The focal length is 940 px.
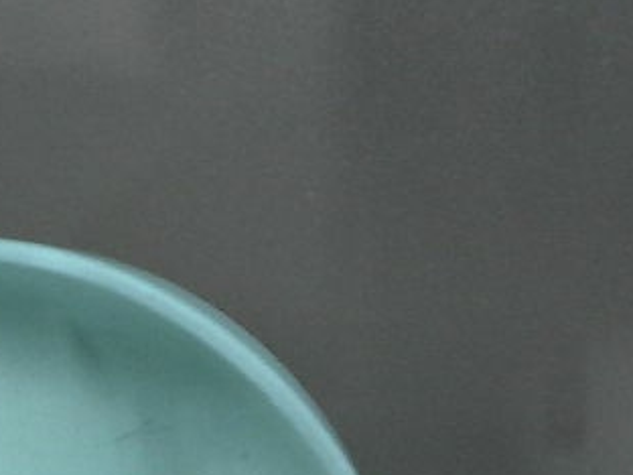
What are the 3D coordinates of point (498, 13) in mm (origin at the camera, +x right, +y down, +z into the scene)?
(36, -44, 182)

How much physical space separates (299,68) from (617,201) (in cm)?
6.8

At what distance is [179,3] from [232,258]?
0.05m

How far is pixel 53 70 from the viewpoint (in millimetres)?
191

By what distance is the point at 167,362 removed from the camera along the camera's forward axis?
186mm

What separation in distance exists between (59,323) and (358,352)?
60 mm

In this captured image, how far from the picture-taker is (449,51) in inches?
7.23

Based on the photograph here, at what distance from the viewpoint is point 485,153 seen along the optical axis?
18.6 centimetres

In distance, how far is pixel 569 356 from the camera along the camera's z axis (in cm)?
19.1

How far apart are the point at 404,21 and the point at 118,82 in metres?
0.06

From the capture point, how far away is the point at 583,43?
18.1 cm

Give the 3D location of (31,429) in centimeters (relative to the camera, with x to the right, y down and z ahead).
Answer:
(-5.7, 3.8, 19.2)

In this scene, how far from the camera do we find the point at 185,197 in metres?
0.19

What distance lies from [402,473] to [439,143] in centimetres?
6.8

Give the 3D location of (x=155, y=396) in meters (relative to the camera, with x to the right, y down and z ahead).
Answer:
(-0.032, 0.031, 0.189)

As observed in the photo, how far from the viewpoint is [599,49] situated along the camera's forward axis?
0.18 meters

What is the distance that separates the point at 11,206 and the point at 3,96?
0.02 metres

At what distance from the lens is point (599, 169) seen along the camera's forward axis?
0.606 feet
